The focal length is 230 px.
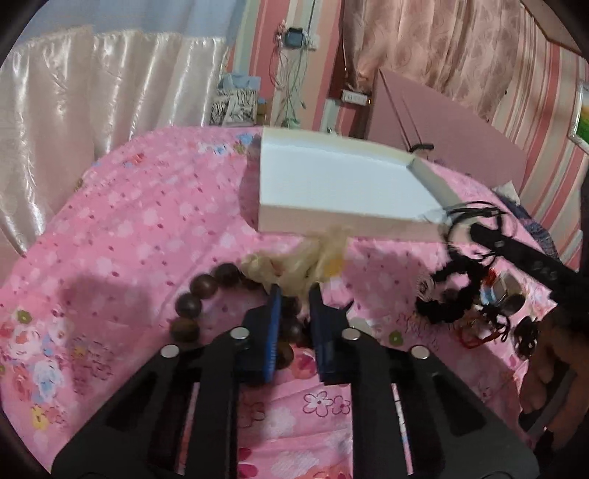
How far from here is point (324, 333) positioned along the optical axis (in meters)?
0.080

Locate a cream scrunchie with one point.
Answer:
(295,265)

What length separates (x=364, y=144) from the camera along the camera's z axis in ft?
1.328

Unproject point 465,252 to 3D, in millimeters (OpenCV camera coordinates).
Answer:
(244, 24, 256)

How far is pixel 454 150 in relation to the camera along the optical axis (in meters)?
1.188

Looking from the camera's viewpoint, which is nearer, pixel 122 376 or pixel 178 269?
pixel 122 376

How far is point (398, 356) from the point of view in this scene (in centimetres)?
6.6

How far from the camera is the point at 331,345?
0.075 m

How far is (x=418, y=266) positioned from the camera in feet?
0.722

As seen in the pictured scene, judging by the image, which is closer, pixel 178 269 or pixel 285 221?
pixel 178 269

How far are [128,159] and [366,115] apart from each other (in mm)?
1206

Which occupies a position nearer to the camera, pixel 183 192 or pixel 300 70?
pixel 183 192

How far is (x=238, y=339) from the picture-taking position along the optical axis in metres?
0.072

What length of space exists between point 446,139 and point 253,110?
4.018ft

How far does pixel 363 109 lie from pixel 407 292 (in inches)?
48.94

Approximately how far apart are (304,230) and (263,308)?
5.32 inches

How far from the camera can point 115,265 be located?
147 millimetres

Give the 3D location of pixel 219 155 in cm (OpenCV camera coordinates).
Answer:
(-10.9, -11.6, 30.4)
